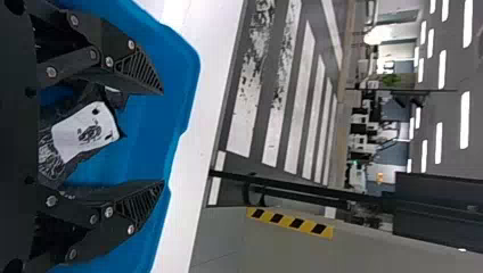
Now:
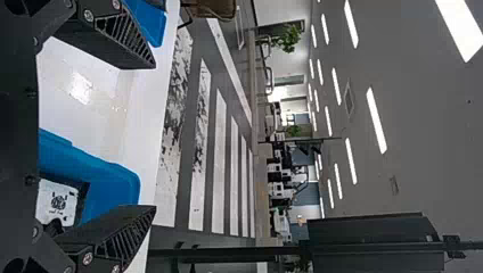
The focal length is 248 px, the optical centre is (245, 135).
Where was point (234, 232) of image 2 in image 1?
[306, 175]
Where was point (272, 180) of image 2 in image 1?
[355, 132]
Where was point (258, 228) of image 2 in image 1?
[331, 176]
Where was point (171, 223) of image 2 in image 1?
[246, 153]
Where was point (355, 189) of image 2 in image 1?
[461, 155]
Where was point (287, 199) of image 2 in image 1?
[369, 154]
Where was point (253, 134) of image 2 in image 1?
[341, 79]
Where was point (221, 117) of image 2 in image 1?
[308, 54]
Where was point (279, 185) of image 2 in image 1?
[362, 139]
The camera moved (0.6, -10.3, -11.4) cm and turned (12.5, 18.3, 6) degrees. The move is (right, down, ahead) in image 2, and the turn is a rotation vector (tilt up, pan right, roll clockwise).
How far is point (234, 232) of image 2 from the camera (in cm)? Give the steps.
Match in image 1: (306, 175)
Lens distortion: small
With the camera's turn undone = (306, 175) rotated by (-12.5, -18.3, -6) degrees = (233, 229)
Disparity in y = 229 − 232 = -3 px, too small to triangulate
Depth ≈ 422.3 cm
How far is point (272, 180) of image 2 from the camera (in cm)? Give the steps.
Match in image 1: (355, 132)
Lens distortion: small
With the camera's turn undone = (355, 132) rotated by (-12.5, -18.3, -6) degrees = (272, 178)
Disparity in y = 178 − 180 = -2 px, too small to triangulate
Depth ≈ 929.9 cm
